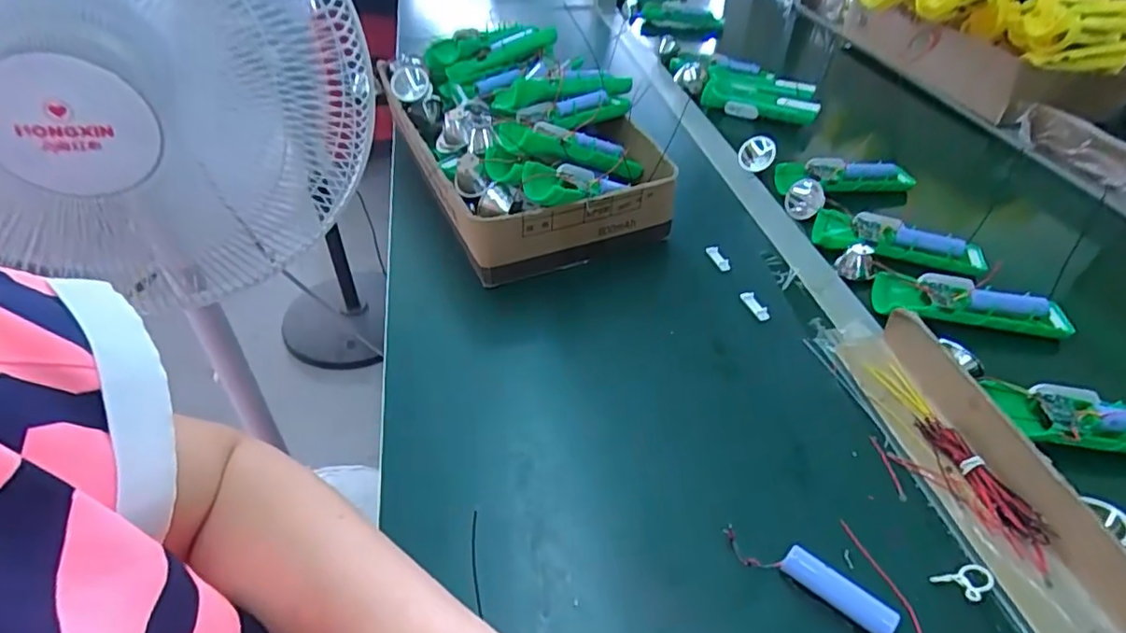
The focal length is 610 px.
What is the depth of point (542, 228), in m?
0.638
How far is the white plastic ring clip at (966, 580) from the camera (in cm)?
37.4
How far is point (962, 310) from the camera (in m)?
0.546
